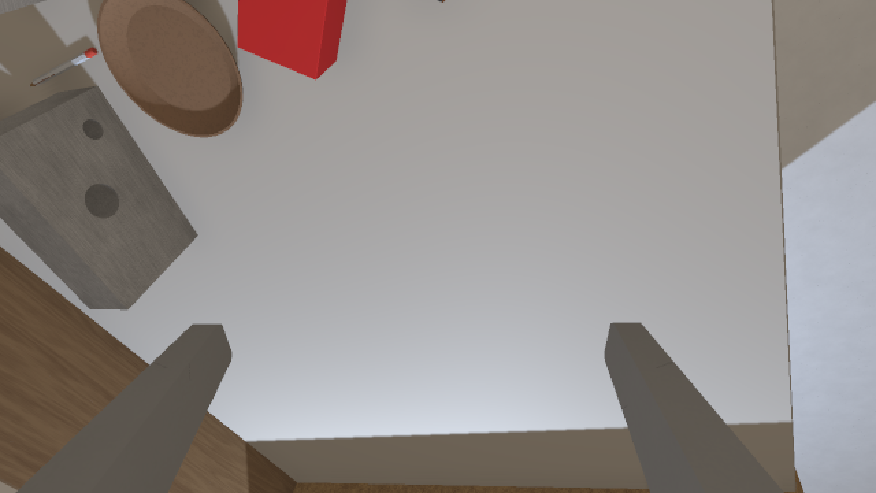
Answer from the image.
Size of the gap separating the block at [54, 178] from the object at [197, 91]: 5 cm
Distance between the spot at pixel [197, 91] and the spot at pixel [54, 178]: 17 cm
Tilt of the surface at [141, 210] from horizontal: 90 deg
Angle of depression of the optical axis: 47 deg
